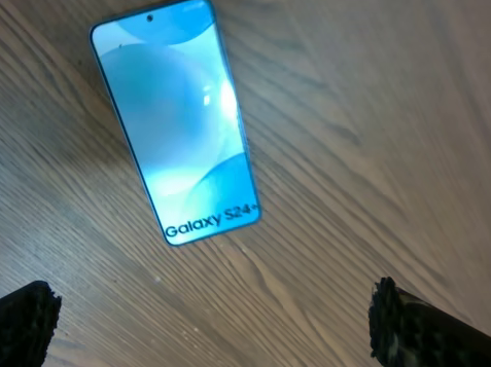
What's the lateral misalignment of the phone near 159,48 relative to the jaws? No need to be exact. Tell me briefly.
34mm left, roughly.
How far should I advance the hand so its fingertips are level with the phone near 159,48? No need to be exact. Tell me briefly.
141mm or so.
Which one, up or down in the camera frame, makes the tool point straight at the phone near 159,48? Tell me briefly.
Direction: up.
